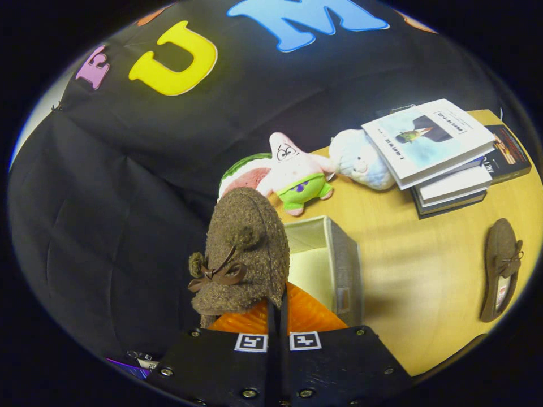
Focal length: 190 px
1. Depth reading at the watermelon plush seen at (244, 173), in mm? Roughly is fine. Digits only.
560
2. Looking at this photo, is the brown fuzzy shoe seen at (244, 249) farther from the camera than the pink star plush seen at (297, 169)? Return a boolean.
false
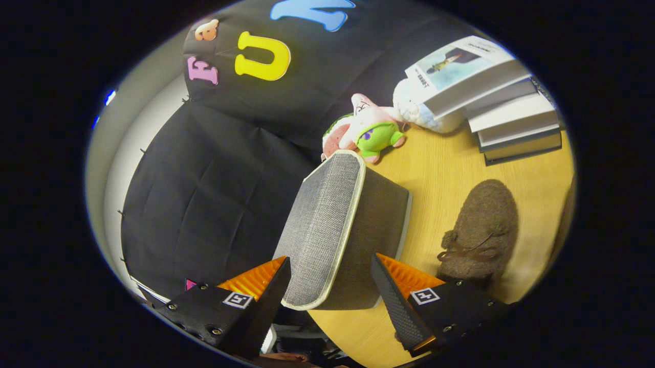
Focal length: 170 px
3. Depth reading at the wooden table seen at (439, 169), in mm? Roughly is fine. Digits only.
263
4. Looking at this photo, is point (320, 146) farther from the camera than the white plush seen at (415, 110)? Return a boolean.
true
